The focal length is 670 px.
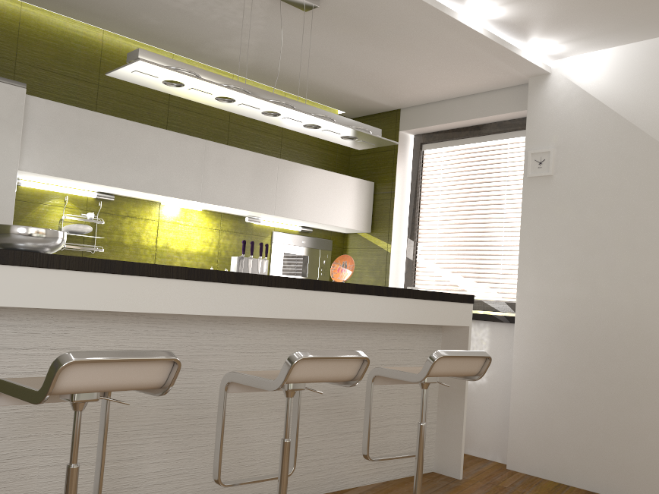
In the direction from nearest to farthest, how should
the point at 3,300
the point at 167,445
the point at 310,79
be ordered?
the point at 3,300 < the point at 167,445 < the point at 310,79

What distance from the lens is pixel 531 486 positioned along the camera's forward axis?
408cm

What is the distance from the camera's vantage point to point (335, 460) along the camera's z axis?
366 cm

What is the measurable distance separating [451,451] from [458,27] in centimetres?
255

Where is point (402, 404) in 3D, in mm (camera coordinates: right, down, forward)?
(437, 952, 4043)

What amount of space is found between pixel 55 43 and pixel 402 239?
299cm

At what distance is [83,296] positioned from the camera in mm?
2478

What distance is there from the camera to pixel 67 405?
264 cm

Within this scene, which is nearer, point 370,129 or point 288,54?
point 370,129

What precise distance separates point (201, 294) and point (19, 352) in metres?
0.73

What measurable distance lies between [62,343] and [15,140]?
150 cm

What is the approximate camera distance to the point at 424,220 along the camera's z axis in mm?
5605

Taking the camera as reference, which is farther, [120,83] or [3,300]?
[120,83]

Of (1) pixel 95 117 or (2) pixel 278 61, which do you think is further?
(2) pixel 278 61

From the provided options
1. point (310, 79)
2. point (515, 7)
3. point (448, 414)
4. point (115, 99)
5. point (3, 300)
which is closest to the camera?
point (3, 300)

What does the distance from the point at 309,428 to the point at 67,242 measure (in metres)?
1.99

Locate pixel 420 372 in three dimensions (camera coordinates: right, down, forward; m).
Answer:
(0.40, 0.55, 2.97)

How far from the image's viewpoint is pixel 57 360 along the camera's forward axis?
5.82 feet

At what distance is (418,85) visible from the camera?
16.4 ft

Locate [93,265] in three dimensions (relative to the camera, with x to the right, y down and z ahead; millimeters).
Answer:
(-878, 68, 2502)

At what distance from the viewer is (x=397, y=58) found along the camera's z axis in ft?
14.7

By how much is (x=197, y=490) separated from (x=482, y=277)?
2.87 meters

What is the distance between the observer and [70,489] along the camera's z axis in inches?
79.1
